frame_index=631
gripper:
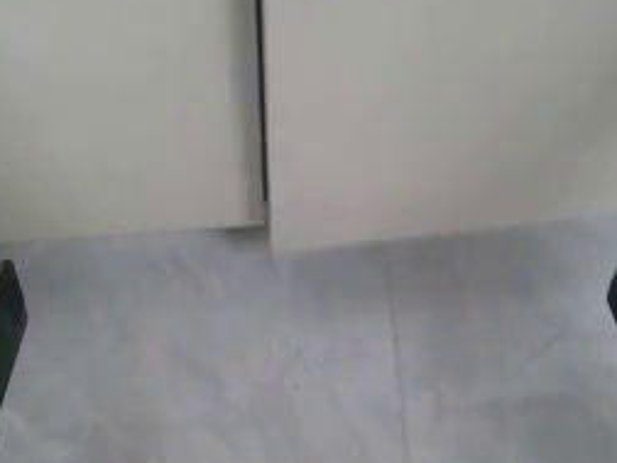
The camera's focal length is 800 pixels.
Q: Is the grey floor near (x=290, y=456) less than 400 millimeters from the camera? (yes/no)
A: No.
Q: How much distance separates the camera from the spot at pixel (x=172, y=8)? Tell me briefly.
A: Estimated at 381 millimeters.
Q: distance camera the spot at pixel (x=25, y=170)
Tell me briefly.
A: Maybe 513 millimeters.
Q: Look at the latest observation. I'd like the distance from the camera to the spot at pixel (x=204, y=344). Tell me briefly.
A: Close to 707 millimeters.
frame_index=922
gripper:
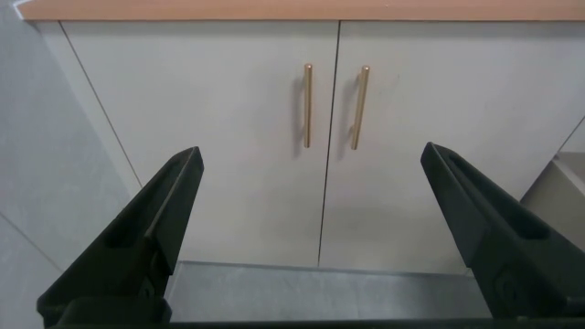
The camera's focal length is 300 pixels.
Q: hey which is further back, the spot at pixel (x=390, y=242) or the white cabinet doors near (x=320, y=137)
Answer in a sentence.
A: My answer is the spot at pixel (x=390, y=242).
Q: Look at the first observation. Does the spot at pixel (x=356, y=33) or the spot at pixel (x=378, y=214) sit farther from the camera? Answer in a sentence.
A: The spot at pixel (x=378, y=214) is further away.
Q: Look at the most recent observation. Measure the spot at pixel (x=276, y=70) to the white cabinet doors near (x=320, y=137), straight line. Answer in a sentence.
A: I get 130 millimeters.
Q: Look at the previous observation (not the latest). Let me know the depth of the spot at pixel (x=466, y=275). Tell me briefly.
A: Roughly 745 millimeters.
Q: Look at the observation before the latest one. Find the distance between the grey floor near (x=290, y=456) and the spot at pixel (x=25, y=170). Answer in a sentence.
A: I get 333 millimeters.
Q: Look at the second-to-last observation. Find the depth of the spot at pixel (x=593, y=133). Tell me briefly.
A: About 514 millimeters.
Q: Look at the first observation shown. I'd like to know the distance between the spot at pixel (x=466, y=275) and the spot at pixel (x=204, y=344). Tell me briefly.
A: Best guess: 249 millimeters.
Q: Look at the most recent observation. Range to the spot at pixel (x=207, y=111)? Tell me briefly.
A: 462 millimeters.
